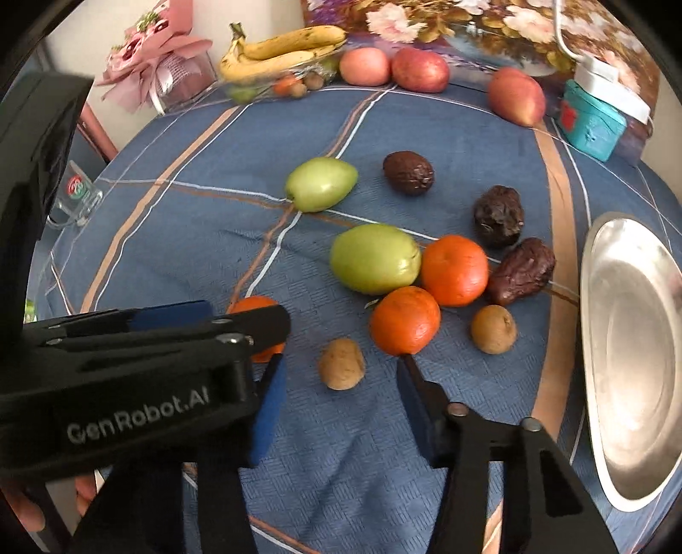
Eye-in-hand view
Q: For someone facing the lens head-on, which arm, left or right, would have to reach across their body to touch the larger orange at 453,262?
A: Right.
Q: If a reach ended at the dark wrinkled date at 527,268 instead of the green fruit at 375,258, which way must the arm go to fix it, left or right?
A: Left.
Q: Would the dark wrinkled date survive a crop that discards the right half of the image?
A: No.
